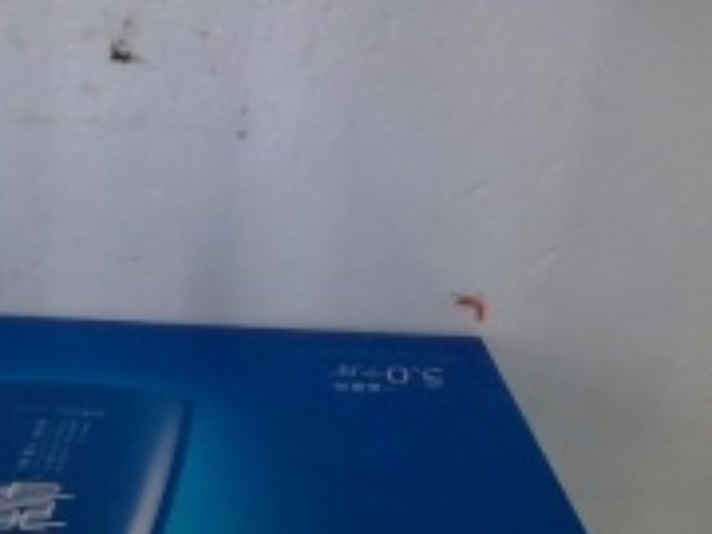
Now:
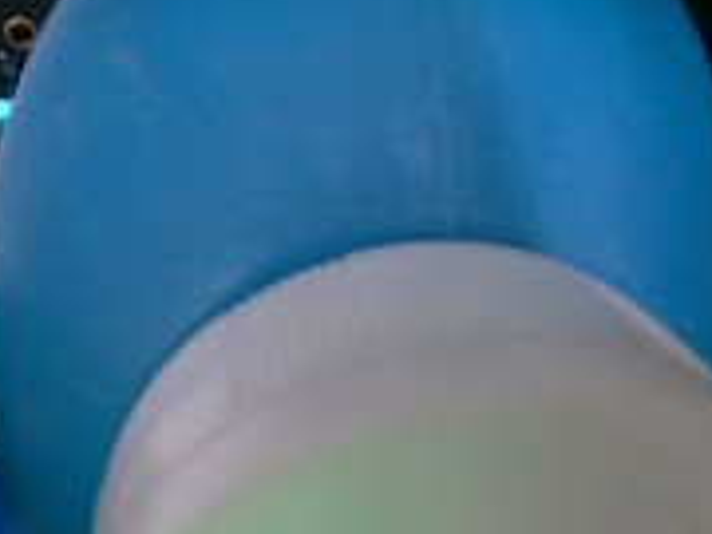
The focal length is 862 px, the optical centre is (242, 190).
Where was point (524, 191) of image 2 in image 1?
out of view
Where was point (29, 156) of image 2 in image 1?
moved
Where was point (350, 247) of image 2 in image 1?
out of view
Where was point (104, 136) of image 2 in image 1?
out of view
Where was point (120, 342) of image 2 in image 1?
out of view
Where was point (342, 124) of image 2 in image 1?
out of view
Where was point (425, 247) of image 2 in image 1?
out of view
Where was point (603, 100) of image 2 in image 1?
out of view
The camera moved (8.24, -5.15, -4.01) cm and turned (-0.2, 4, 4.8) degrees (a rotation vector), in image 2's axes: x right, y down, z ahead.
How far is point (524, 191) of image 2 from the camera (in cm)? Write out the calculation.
In image 1: out of view, so can't triangulate
Estimated depth ≈ 6.9 cm
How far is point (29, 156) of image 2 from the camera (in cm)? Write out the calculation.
In image 1: it moved, so can't triangulate
Estimated depth ≈ 7.5 cm
